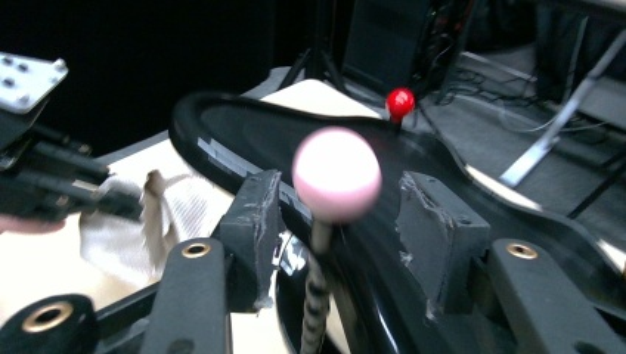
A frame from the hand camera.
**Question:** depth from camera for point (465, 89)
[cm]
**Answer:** I'd estimate 192.9 cm.

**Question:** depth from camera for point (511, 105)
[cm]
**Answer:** I'd estimate 182.4 cm.

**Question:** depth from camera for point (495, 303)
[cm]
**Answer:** I'd estimate 6.6 cm.

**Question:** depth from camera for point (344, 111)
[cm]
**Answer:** I'd estimate 58.8 cm.

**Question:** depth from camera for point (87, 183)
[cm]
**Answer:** I'd estimate 25.4 cm.

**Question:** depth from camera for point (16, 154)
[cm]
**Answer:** I'd estimate 21.1 cm.

